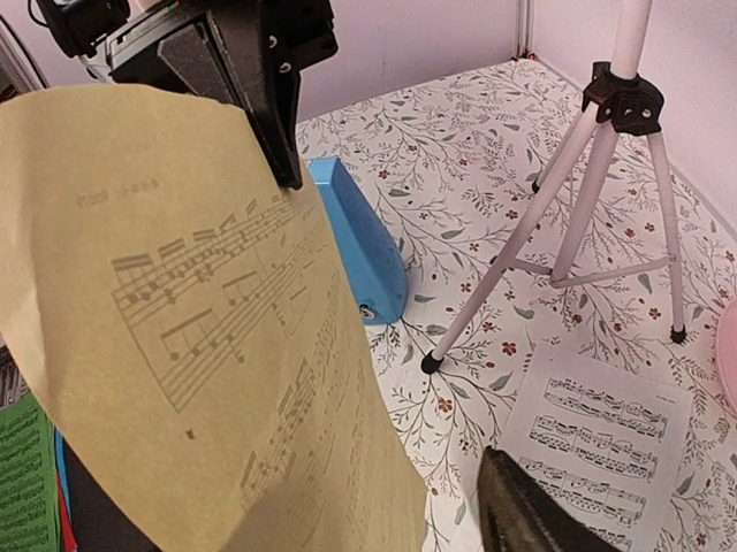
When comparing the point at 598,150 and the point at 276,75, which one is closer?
the point at 276,75

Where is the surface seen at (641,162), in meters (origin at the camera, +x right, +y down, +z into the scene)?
(0.456, -0.186, 0.533)

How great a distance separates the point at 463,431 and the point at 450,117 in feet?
1.737

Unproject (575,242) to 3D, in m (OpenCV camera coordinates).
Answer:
(0.198, -0.030, 0.344)

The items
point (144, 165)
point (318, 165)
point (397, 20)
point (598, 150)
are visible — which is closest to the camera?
point (144, 165)

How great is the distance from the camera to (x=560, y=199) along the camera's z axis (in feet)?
1.698

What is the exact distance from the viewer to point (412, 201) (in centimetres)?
55.9

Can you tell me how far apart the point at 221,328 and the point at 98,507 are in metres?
0.530

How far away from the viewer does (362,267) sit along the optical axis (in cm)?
38.6

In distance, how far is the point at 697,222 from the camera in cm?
45.1

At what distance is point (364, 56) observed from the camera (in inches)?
28.88

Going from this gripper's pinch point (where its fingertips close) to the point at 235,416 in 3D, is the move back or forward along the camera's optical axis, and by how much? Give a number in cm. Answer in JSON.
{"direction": "back", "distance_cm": 2.0}

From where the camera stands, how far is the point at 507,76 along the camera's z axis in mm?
721

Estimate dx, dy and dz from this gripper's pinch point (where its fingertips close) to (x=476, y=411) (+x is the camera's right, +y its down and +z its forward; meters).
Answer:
(0.109, 0.091, 0.290)

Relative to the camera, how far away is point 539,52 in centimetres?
75.9

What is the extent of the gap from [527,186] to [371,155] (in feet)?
0.847

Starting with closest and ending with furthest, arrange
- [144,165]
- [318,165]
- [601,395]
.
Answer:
[144,165], [318,165], [601,395]

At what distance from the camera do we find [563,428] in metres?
0.352

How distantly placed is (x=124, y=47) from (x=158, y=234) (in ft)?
0.399

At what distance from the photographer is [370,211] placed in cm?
38.1

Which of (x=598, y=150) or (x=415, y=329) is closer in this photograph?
(x=598, y=150)

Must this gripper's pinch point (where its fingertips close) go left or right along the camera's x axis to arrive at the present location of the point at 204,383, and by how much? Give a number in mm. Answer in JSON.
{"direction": "left", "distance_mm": 32}

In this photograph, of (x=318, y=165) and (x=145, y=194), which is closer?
(x=145, y=194)

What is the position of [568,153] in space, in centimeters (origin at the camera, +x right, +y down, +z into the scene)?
(13.6, -8.2, 23.7)

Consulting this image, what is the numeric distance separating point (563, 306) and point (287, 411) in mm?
416

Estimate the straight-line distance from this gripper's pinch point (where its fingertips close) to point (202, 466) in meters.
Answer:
0.050

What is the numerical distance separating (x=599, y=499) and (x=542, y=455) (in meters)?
0.080
